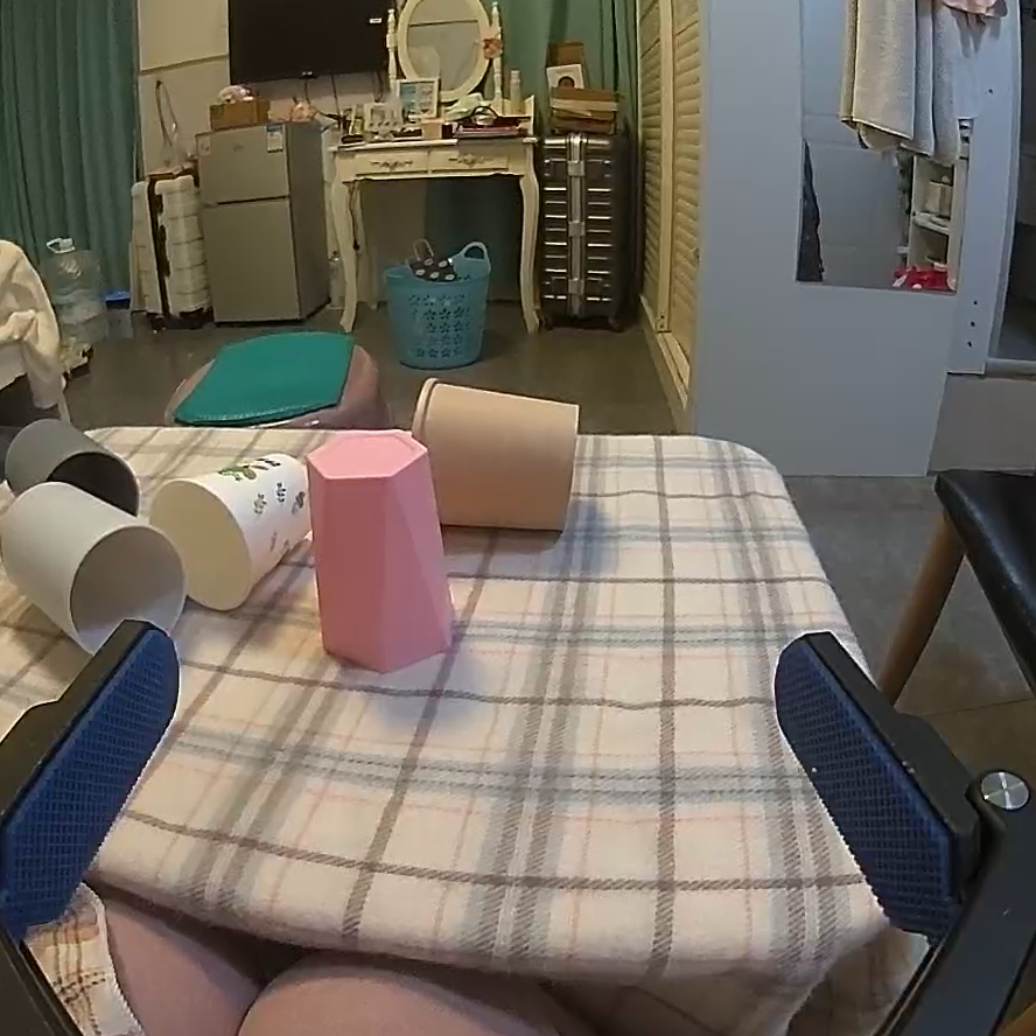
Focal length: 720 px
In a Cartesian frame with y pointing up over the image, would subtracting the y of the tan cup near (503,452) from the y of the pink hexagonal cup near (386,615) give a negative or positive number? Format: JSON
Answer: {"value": "negative"}
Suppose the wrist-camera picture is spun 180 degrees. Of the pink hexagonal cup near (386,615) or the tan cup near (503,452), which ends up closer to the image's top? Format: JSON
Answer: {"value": "the pink hexagonal cup"}
